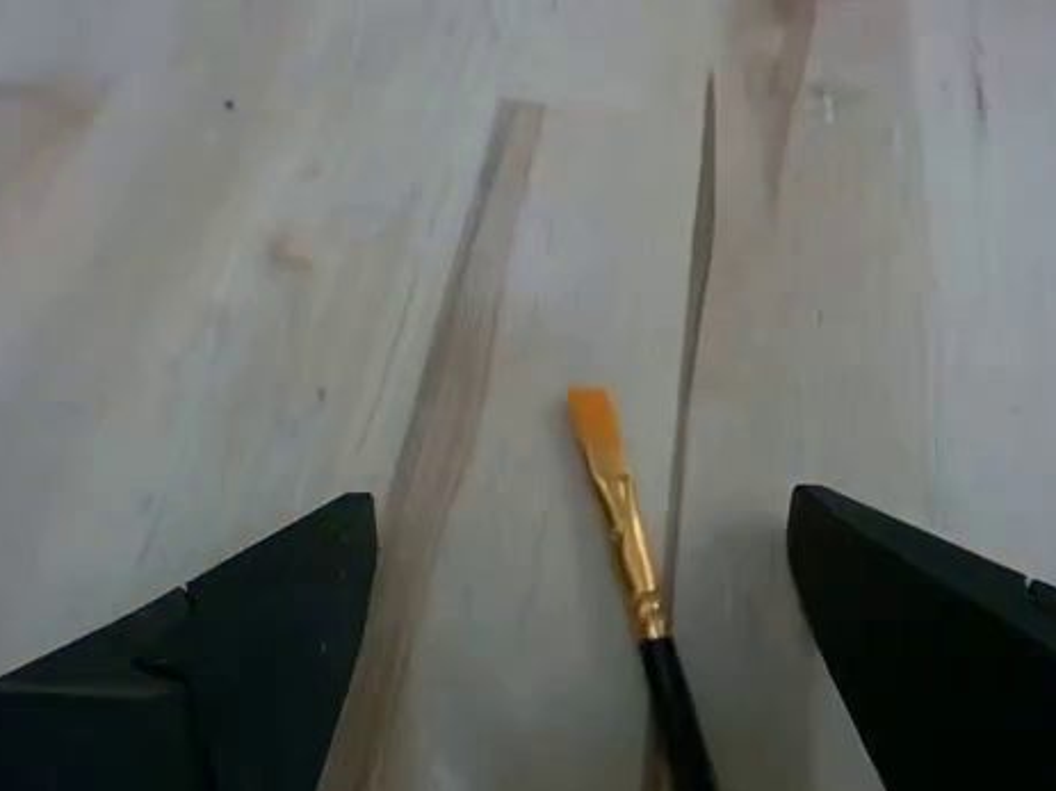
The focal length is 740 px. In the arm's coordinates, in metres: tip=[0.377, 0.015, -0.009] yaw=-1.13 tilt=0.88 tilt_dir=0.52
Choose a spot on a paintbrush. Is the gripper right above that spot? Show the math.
Paintbrush: at (589, 402)
Spot straight below the gripper: (598, 544)
Gap right in the image ≈ -0.001 m
Gap up in the image ≈ 0.025 m
Image right, in the arm's axes = (cos(yaw), sin(yaw)) = (cos(-1.13), sin(-1.13)) = (0.427, -0.904)
Image up, in the arm's axes = (-sin(yaw), cos(yaw)) = (0.904, 0.427)
Move = gap right × image right + gap up × image up = -0.001 × (0.427, -0.904) + 0.025 × (0.904, 0.427) = (0.022, 0.012) m
New position = tip + move = (0.377, 0.015) + (0.022, 0.012) = (0.399, 0.027) m
Distance to move = √(0.022² + 0.012²) = 0.025 m
Lined up (within 0.02 m)? 0.025 ≥ 0.02, so no
